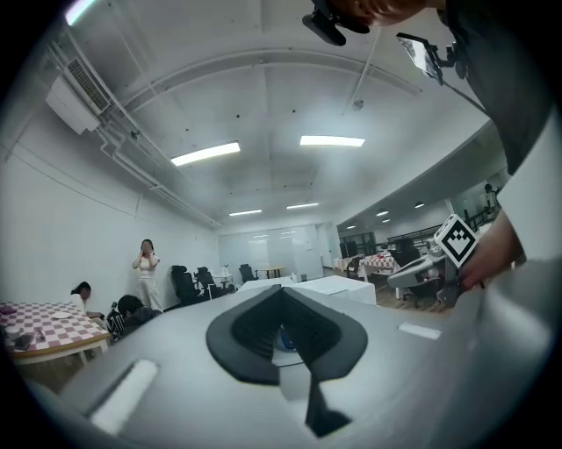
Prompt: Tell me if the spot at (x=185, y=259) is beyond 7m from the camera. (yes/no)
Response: no

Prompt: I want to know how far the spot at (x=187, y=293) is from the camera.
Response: That's 2.38m.

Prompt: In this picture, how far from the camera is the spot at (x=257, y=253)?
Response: Maybe 5.80m.

